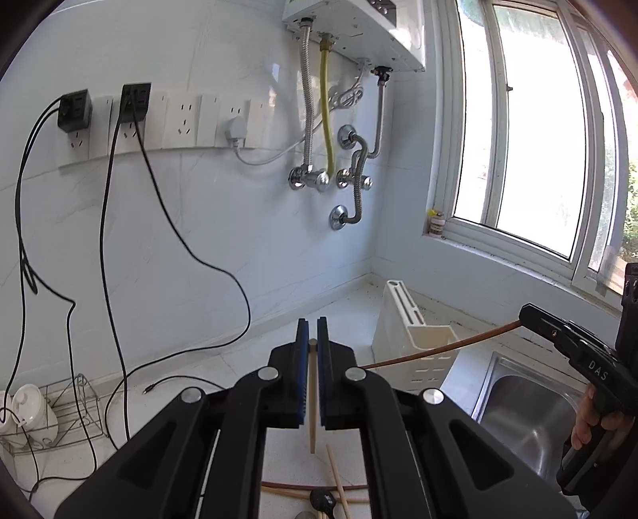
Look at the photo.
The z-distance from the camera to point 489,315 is 22.4 in.
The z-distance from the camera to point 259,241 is 18.5 in.
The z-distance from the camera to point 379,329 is 19.2 in.
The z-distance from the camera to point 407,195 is 26.9 in.
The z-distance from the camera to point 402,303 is 15.6 in.
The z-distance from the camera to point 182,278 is 14.8 in.
